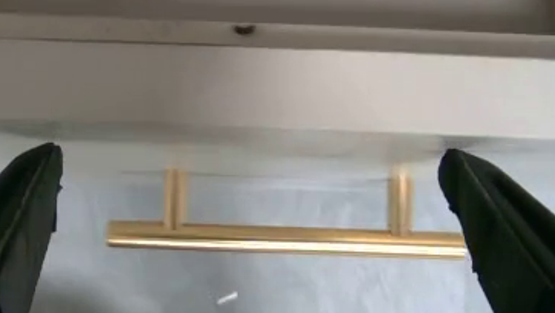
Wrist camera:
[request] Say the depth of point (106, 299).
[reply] 26.1 cm
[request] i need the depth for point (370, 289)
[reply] 28.0 cm
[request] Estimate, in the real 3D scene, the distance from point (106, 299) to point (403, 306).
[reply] 16.3 cm
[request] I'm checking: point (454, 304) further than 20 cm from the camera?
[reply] yes
